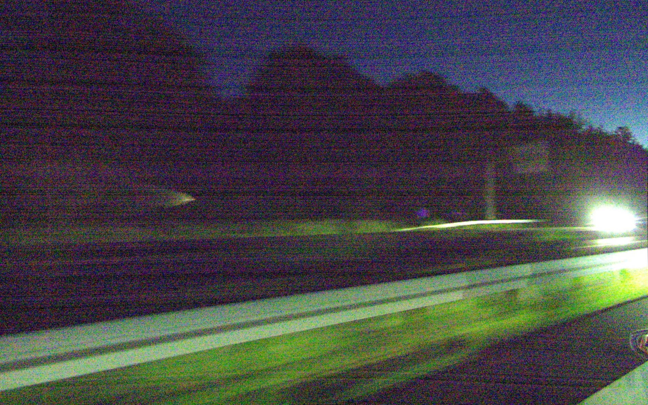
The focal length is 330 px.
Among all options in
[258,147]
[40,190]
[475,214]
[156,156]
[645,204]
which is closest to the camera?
[40,190]

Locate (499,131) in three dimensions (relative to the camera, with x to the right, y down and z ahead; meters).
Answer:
(23.41, -9.51, 44.90)

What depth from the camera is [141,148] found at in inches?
900

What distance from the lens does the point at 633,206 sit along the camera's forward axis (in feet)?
218

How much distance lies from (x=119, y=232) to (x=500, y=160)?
37.5 meters

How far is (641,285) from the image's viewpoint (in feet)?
20.4

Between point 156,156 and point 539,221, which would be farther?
point 539,221

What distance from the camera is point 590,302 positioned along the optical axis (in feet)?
16.7

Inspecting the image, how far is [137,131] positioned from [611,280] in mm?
24807

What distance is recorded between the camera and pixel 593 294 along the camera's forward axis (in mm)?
5792

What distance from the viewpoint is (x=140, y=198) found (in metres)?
23.0

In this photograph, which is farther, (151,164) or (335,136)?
(335,136)

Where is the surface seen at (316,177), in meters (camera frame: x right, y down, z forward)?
(-0.94, -2.49, 30.87)

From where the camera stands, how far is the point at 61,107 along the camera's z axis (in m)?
20.4

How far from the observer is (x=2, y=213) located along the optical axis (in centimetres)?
1867

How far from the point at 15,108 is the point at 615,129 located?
334 ft

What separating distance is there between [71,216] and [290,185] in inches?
628

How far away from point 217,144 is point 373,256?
2478 centimetres

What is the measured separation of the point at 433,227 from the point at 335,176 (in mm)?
10170

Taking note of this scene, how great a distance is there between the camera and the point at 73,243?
1653 centimetres

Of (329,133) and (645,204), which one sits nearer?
(329,133)

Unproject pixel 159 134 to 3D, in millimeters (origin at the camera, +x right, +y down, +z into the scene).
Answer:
(-11317, -4593, 22497)

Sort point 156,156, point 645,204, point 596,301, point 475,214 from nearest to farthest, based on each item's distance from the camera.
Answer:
1. point 596,301
2. point 156,156
3. point 475,214
4. point 645,204
